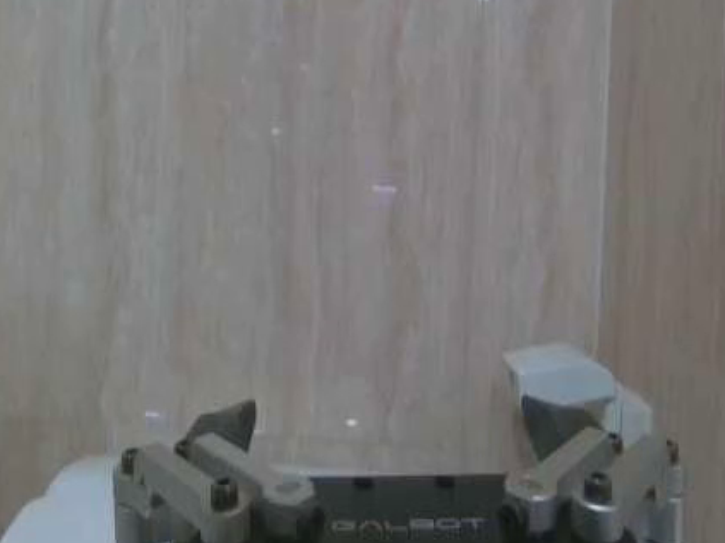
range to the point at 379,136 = 59.0 cm
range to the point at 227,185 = 58.2 cm
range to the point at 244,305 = 58.7 cm
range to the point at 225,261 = 58.5 cm
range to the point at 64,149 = 57.2 cm
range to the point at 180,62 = 57.8 cm
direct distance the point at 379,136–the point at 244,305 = 19.6 cm
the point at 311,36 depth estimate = 58.5 cm
